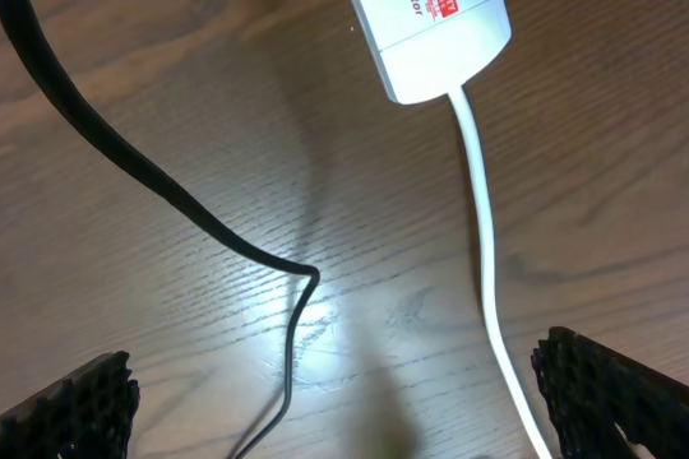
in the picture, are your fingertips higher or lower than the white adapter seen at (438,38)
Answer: The fingertips are lower in the picture.
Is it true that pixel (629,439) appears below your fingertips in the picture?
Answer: Yes.
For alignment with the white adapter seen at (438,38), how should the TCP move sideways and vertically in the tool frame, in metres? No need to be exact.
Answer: 0.05 metres to the right and 0.07 metres up in the end effector's frame.
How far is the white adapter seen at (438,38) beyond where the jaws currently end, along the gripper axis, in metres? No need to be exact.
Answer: About 0.14 metres, forward only.
